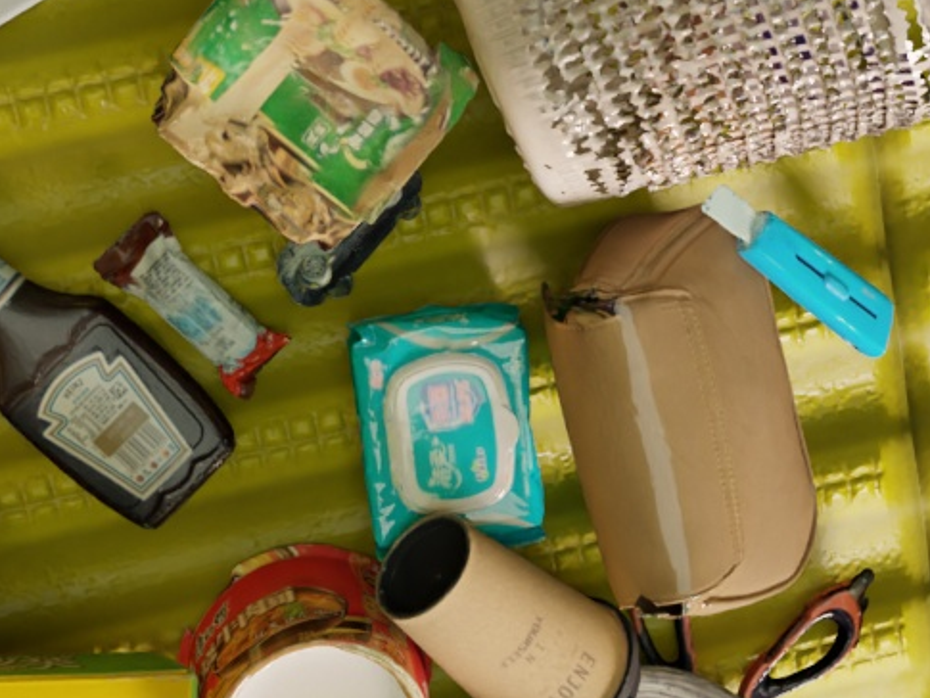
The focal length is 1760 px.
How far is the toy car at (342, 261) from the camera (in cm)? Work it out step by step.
Edges: (278, 279), (421, 202)
Physical span across the view ≈ 8.2 cm
Apparent span = √((421 − 278)² + (279 − 202)²) = 162 px
Distance = focal length × physical span ÷ apparent span = 1760 × 8.2 ÷ 162 = 89.1 cm
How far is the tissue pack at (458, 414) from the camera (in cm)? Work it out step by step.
Edges: (481, 303), (509, 546)
Physical span across the view ≈ 12.7 cm
Apparent span = √((509 − 481)² + (546 − 303)²) = 245 px
Distance = focal length × physical span ÷ apparent span = 1760 × 12.7 ÷ 245 = 91.2 cm
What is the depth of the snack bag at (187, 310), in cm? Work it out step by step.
Edges: (106, 249), (253, 391)
Physical span across the view ≈ 10.4 cm
Apparent span = √((253 − 106)² + (391 − 249)²) = 204 px
Distance = focal length × physical span ÷ apparent span = 1760 × 10.4 ÷ 204 = 89.7 cm
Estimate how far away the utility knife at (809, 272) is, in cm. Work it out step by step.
Edges: (707, 198), (890, 336)
Physical span across the view ≈ 11.6 cm
Apparent span = √((890 − 707)² + (336 − 198)²) = 229 px
Distance = focal length × physical span ÷ apparent span = 1760 × 11.6 ÷ 229 = 89.2 cm
